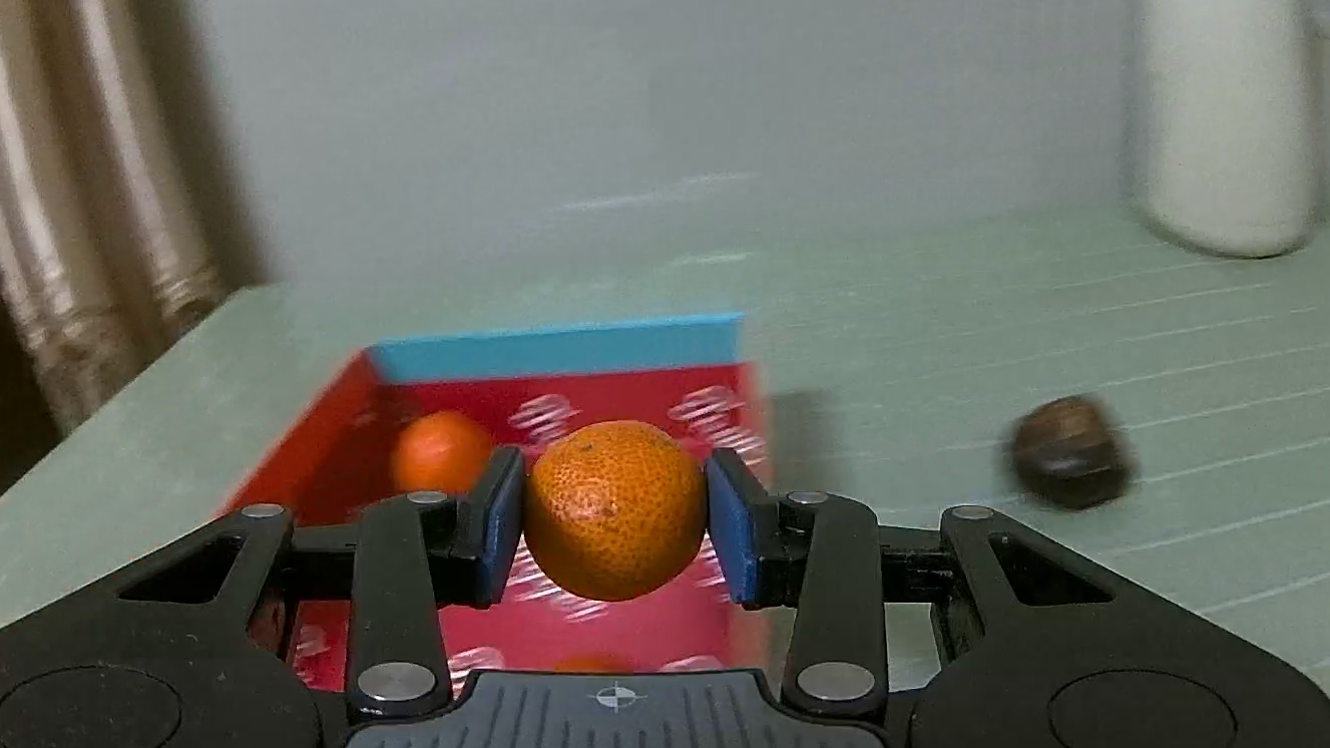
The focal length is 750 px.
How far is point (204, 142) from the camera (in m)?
0.614
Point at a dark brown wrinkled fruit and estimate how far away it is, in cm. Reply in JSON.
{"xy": [1071, 466], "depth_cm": 21.1}
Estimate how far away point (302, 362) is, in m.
0.441
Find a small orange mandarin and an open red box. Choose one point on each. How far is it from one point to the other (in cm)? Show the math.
Small orange mandarin: at (612, 509), depth: about 12.6 cm
Open red box: at (617, 395), depth: about 29.9 cm
Difference across the image: about 0.6 cm
Depth difference = 29.9 - 12.6 = 17.3 cm
Distance = sqrt(difference across the image^2 + depth difference^2) = sqrt(0.6^2 + 17.3^2) = 17.3 cm
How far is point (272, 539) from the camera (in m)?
0.084
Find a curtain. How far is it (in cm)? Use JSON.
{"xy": [44, 45], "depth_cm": 48.7}
